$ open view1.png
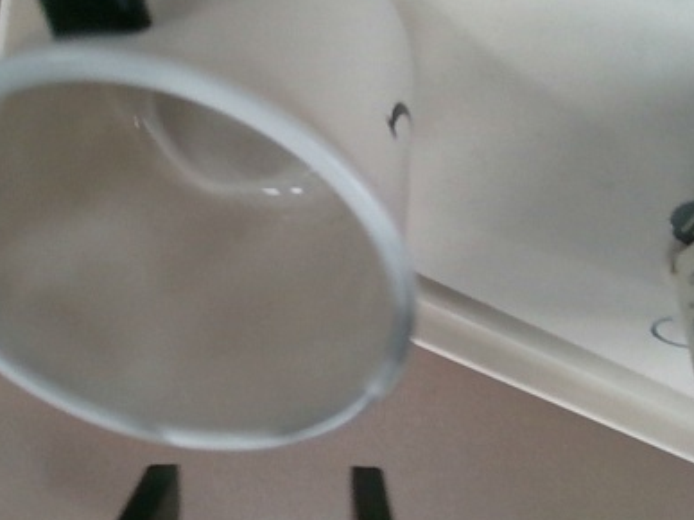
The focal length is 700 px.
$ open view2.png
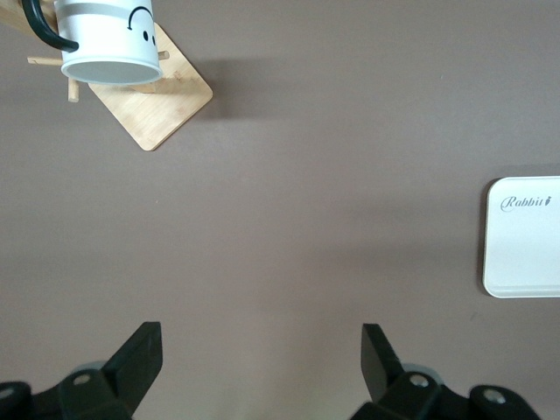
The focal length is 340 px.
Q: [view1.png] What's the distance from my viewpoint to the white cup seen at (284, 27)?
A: around 11.6 cm
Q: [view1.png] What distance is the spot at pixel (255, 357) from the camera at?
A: around 16.1 cm
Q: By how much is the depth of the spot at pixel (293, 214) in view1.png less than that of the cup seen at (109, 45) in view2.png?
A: 11.3 cm
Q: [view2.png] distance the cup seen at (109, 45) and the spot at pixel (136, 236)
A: around 39.0 cm
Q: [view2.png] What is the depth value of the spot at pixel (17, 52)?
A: around 58.5 cm
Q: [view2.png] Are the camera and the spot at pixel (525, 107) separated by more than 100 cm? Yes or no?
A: no
